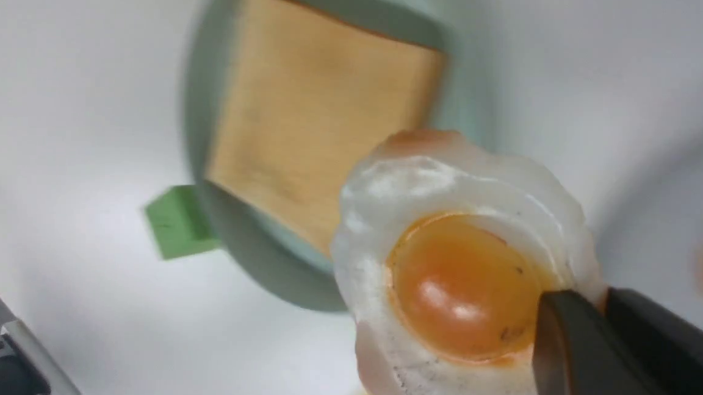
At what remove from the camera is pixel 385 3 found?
0.26 m

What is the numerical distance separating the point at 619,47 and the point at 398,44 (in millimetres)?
89

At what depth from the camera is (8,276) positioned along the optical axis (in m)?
0.52

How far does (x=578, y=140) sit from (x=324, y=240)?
128mm

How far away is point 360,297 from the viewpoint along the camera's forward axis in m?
0.14

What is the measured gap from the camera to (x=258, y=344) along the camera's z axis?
1.128ft

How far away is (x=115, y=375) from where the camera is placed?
437 millimetres

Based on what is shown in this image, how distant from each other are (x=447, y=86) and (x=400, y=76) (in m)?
0.02

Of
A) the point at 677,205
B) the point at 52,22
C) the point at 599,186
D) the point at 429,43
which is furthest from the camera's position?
the point at 52,22

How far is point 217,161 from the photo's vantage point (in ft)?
1.04

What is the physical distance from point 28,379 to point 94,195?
7.16 inches

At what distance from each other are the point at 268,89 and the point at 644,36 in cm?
17.4

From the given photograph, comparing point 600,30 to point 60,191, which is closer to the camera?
point 600,30

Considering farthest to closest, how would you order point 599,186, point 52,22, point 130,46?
point 52,22
point 130,46
point 599,186

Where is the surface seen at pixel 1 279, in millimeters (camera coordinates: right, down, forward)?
(-324, 76, 526)

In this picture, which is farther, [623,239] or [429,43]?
[429,43]

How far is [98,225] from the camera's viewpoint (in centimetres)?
42.6

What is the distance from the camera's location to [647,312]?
0.301 ft

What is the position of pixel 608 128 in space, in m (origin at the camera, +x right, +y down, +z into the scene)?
(0.101, -0.027, 0.216)

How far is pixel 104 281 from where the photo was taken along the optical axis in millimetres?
430

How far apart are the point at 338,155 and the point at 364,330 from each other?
0.14 meters

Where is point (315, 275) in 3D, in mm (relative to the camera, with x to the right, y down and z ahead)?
(-20, 43, 302)

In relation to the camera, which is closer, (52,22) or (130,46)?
(130,46)
